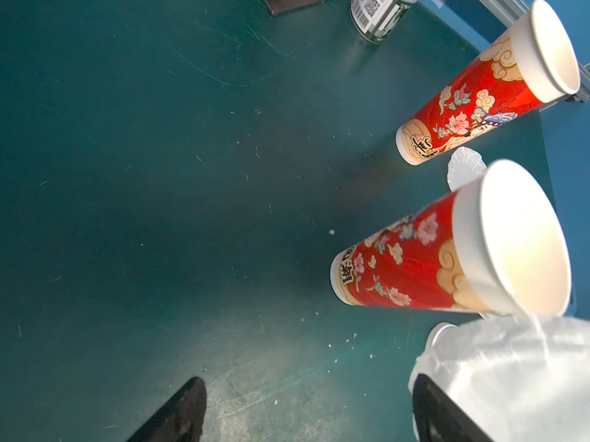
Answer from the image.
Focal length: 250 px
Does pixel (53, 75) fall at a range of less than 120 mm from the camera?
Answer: no
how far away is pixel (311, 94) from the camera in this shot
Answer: about 315 mm
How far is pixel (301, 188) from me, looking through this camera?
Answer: about 279 mm
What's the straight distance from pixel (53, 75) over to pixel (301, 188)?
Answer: about 220 mm
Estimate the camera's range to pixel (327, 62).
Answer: about 339 mm
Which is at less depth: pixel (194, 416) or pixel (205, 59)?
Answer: pixel (194, 416)
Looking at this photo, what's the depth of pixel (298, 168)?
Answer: about 283 mm
